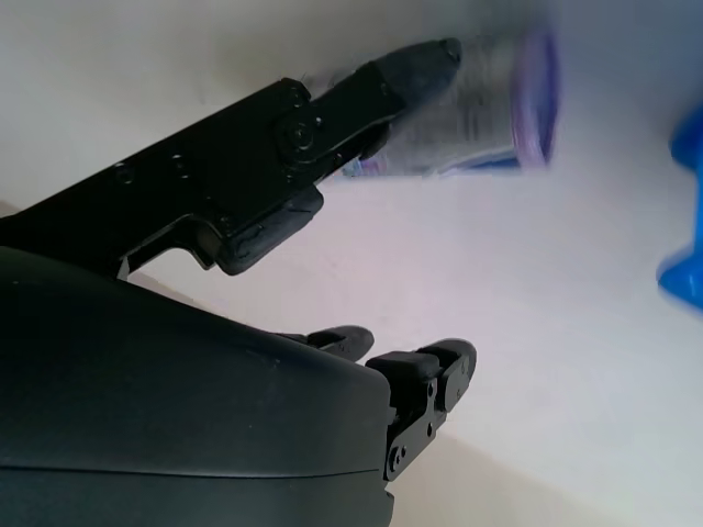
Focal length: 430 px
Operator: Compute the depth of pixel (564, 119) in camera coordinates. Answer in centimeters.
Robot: 17.7
